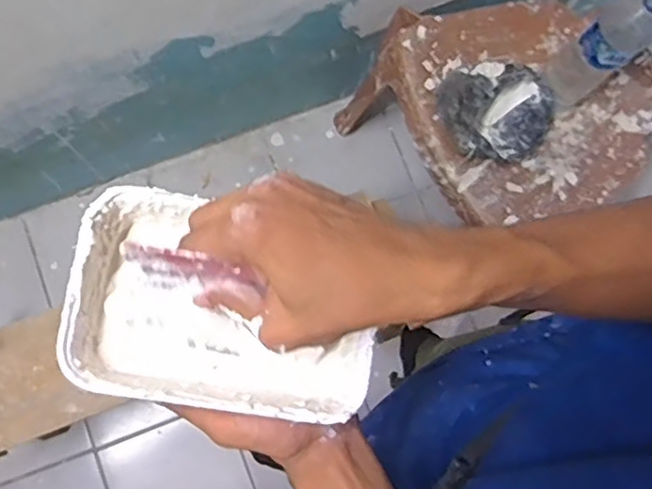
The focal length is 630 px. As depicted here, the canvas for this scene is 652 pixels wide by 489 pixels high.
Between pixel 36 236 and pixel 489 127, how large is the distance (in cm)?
97.6

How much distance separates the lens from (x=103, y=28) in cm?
89.4

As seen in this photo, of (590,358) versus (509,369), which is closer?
(590,358)

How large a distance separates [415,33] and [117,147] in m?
0.625

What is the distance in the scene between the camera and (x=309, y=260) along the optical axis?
28.4 centimetres

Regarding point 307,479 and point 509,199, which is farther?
point 509,199

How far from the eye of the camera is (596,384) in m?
0.425

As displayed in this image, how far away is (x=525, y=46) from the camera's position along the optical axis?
119.8 centimetres

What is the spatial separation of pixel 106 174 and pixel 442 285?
1205 mm

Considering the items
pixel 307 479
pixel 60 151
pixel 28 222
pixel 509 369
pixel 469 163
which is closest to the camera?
pixel 307 479

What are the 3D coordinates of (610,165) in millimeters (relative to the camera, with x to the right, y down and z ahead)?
(506, -140, 1163)

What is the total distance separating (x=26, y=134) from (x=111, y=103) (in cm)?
15.7

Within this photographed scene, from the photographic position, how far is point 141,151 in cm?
133.4

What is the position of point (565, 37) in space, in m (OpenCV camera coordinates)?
(0.444, -0.385, 1.204)

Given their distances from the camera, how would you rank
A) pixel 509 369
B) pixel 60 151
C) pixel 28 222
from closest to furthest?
pixel 509 369, pixel 60 151, pixel 28 222

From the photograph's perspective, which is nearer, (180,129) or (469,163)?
(469,163)

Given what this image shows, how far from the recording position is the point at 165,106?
46.84 inches

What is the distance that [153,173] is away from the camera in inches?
56.80

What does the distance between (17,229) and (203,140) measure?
17.94 inches

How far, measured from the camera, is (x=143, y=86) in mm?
1097

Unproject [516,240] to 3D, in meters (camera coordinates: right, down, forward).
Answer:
(0.093, -0.002, 0.316)

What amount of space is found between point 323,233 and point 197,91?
3.198 ft

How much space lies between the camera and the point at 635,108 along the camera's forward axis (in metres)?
1.192
